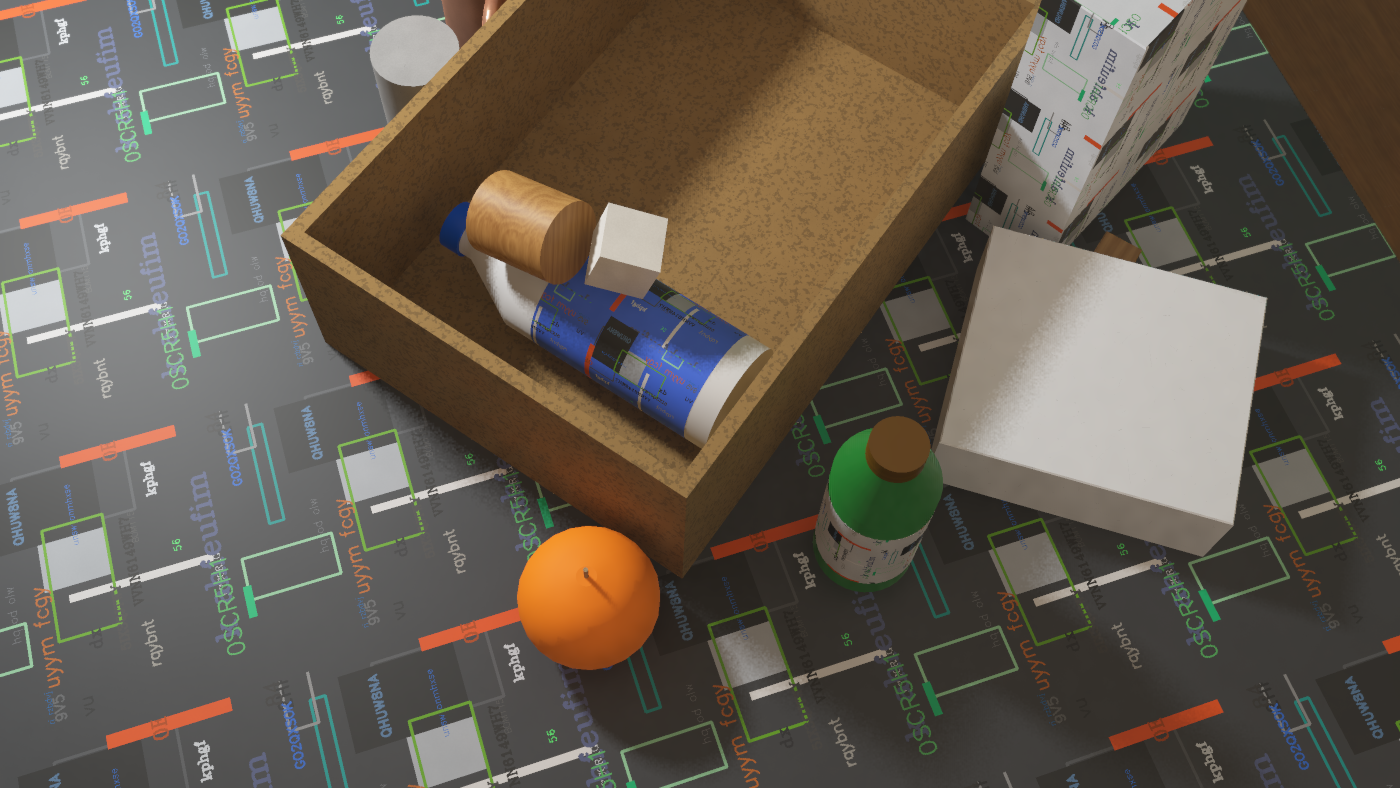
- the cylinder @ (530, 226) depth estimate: 79 cm
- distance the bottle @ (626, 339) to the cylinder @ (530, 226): 8 cm
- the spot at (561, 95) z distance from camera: 97 cm
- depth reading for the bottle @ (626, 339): 82 cm
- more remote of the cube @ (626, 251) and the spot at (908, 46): the spot at (908, 46)
